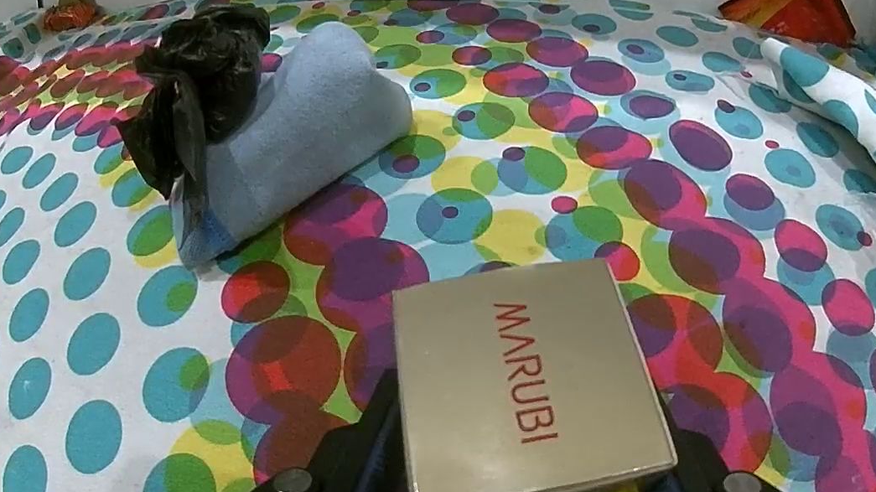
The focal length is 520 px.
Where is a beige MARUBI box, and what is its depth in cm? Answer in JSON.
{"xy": [525, 388], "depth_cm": 8.4}
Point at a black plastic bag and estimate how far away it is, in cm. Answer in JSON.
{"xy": [198, 87], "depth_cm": 12.6}
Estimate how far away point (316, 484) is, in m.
0.073
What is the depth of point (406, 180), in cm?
17.7
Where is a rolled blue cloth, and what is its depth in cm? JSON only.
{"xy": [307, 147], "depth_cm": 15.2}
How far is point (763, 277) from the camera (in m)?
0.155
